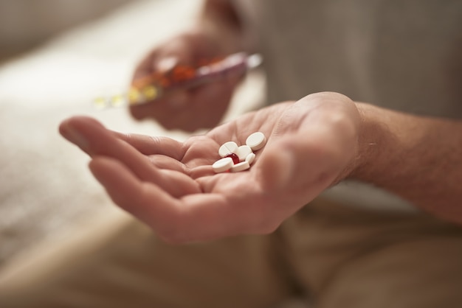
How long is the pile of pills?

It's about 3 cm long.

